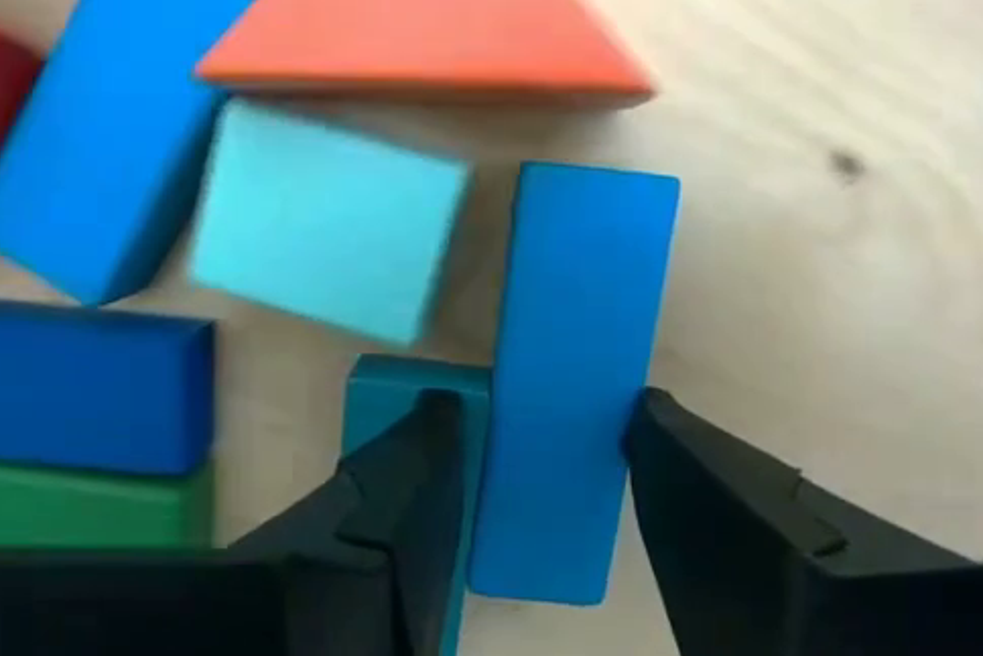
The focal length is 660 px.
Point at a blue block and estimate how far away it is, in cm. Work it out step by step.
Position in the image: (51, 388)
Endpoints: (16, 461), (30, 305)
Span in the image = sqrt((30 - 16)^2 + (461 - 305)^2) = 157 px
Actual span: about 2.3 cm
Depth = focal length * actual span / span in the image = 660 * 2.3 / 157 = 9.7 cm
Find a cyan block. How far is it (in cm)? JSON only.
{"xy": [390, 378], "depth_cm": 9.8}
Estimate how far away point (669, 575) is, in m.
0.09
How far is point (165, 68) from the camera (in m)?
0.09
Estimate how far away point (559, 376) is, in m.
0.10
